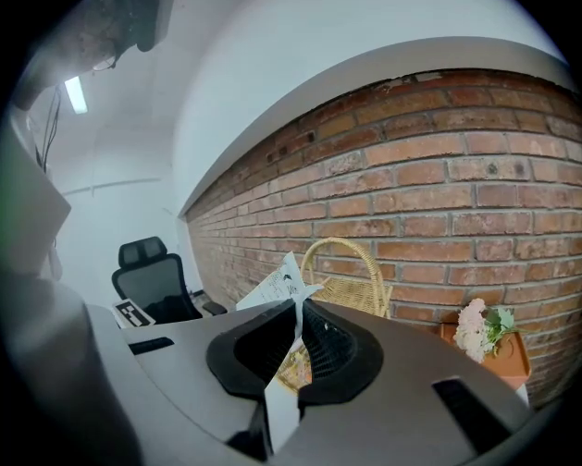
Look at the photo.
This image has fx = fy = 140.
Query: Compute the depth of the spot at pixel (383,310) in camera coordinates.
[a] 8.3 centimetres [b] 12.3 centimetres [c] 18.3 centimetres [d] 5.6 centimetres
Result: c
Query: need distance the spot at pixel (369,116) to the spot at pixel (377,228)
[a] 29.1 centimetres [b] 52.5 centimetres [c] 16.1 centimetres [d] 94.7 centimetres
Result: a
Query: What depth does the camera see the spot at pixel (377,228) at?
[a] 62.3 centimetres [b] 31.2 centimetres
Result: b
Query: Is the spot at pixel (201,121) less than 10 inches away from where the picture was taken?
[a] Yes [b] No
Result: b
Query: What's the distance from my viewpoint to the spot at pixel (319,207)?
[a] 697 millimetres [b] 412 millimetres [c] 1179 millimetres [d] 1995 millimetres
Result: b
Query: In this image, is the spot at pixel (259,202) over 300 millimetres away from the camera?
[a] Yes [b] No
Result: a
